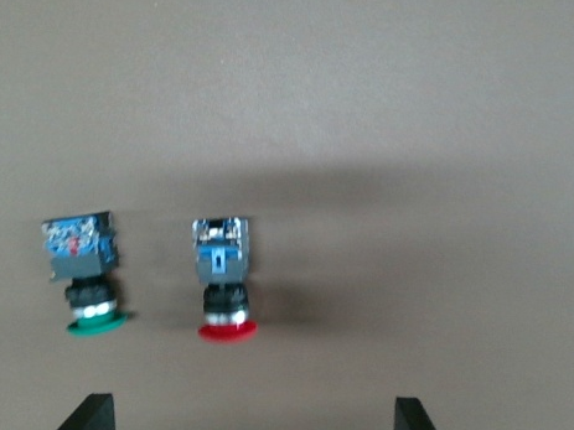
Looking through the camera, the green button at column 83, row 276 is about 31 cm away.
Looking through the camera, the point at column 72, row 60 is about 31 cm away.
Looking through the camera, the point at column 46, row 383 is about 35 cm away.
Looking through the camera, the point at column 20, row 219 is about 33 cm away.
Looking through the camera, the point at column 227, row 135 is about 32 cm away.
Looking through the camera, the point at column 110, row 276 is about 34 cm away.
